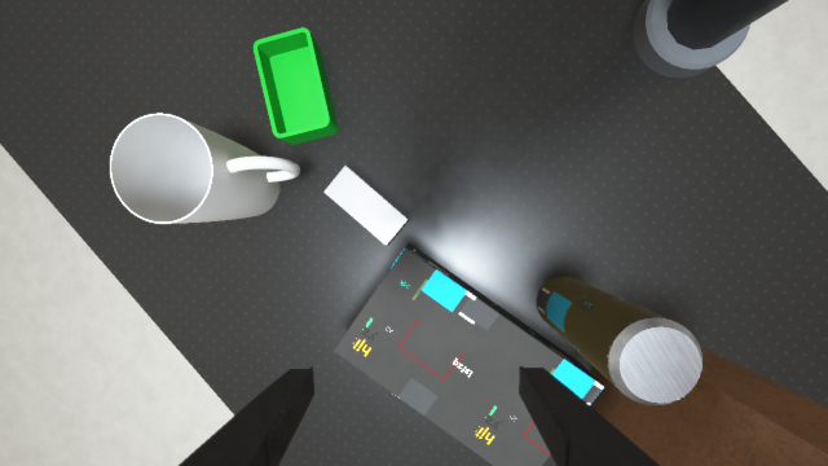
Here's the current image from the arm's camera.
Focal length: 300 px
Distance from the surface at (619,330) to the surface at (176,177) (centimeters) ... 36.9 cm
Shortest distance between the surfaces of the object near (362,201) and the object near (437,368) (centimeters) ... 1.5 cm
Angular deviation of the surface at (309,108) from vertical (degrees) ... 90 deg
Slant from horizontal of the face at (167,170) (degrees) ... 87 deg
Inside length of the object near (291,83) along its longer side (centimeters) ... 8.8 cm
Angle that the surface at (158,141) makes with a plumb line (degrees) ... 1 deg
